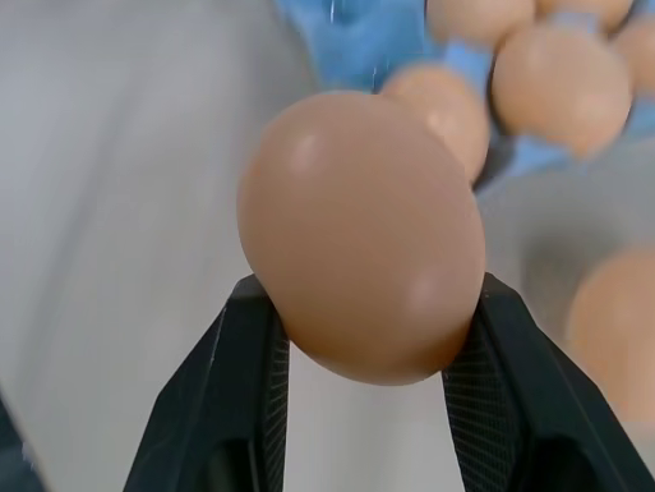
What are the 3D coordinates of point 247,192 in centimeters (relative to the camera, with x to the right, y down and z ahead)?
(-1.3, -0.8, 7.9)

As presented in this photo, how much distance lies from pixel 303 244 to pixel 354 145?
0.02 m

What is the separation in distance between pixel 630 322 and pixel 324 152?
0.358ft

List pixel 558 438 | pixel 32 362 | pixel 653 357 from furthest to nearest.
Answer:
pixel 32 362
pixel 653 357
pixel 558 438

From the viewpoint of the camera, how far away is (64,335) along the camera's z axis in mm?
191

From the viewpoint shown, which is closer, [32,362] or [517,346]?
[517,346]

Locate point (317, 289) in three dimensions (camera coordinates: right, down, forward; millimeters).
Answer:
(-1, 6, 71)

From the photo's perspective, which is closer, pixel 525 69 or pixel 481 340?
pixel 481 340

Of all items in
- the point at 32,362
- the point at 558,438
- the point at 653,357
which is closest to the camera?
the point at 558,438

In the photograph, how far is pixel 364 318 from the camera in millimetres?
70

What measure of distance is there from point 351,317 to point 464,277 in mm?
17

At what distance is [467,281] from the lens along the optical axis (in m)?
0.07

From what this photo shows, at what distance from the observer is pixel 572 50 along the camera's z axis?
161 mm

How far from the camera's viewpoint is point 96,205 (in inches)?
8.63

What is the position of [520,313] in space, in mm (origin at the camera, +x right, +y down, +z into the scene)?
(28, 10, 72)

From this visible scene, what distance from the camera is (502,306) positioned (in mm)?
74

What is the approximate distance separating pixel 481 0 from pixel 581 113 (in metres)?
0.06

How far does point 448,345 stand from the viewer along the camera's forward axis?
2.88 inches

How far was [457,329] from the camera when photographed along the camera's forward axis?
0.239 ft

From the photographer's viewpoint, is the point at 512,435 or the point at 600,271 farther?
the point at 600,271

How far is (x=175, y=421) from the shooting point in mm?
61

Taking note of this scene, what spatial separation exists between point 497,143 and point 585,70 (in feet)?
0.12
